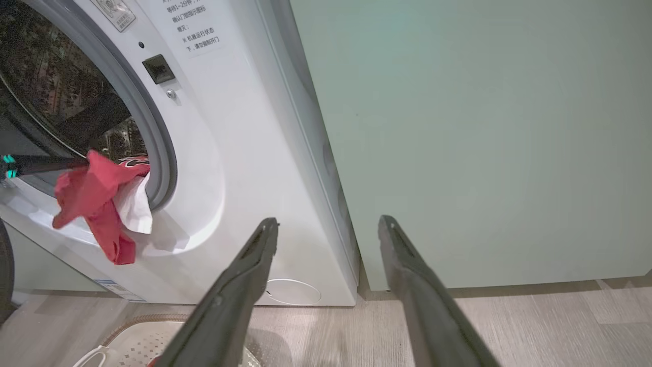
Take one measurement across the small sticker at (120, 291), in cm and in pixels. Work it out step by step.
Physical size ≈ 10.9 cm
Edge pixels: (99, 279), (138, 301)
Size in the image = sqrt((138 - 99)^2 + (301 - 279)^2) = 45 px
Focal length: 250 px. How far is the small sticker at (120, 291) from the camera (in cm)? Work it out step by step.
Distance = focal length * physical size / size in the image = 250 * 10.9 / 45 = 60.6 cm
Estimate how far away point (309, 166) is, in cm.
26.5
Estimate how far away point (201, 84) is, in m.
0.21
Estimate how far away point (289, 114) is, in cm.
22.9
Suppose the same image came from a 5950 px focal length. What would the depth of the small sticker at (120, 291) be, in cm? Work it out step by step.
Distance = focal length * physical size / size in the image = 5950 * 10.9 / 45 = 1441.2 cm
